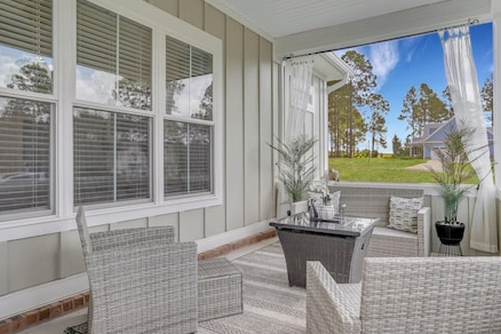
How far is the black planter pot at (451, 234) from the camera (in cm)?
392.0
